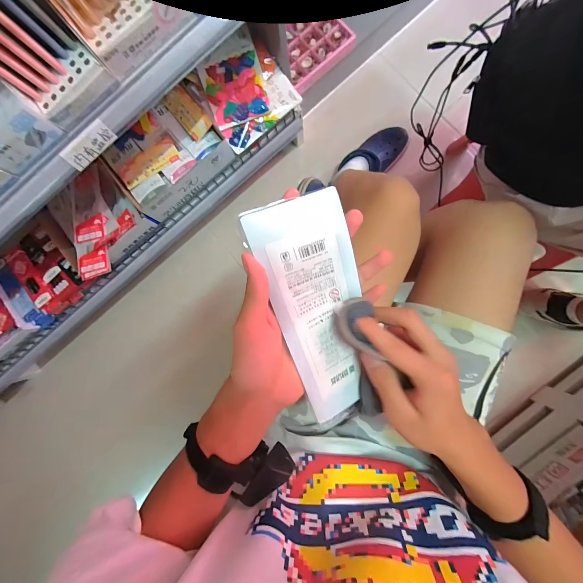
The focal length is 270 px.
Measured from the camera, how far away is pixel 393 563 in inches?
9.13

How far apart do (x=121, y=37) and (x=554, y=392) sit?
123.5cm

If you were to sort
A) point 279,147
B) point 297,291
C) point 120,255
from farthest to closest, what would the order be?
point 279,147
point 120,255
point 297,291

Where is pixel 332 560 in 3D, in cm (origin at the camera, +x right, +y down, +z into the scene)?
(3.6, 23.5, 23.9)

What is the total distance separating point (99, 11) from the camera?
40.8 cm

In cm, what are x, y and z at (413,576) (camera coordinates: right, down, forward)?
(10.0, 23.4, 22.4)

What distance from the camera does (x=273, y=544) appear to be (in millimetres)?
249

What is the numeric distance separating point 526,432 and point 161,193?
114.8 cm

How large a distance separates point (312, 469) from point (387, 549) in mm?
99

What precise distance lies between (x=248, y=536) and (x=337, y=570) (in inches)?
3.23

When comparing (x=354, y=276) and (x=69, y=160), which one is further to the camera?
(x=69, y=160)

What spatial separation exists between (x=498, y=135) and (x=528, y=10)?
0.630 feet

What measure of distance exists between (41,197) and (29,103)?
0.533 ft

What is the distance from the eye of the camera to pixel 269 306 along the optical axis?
0.769 feet

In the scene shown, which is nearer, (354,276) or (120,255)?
(354,276)

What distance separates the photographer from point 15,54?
364 millimetres

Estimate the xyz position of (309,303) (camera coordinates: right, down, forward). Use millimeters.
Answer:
(16, 11, 246)

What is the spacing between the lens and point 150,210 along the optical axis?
0.67 m

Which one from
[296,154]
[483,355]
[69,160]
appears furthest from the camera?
[296,154]

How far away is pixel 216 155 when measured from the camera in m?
0.67

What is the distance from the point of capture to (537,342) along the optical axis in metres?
0.85

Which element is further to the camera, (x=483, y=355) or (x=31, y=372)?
(x=31, y=372)

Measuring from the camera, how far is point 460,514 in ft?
0.90
